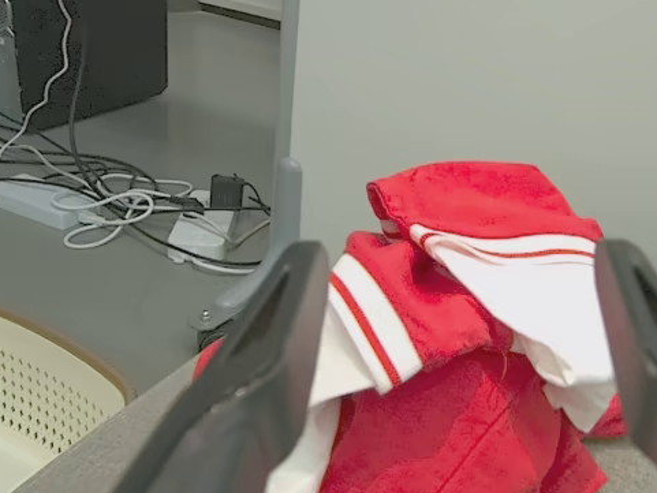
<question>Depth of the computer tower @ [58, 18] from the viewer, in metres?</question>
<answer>1.75</answer>
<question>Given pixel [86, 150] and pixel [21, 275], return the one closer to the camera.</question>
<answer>pixel [21, 275]</answer>
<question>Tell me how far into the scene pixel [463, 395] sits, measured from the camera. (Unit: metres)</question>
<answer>0.26</answer>
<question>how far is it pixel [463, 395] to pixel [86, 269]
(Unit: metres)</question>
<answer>1.09</answer>
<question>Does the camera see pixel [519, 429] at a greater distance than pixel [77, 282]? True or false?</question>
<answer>False</answer>
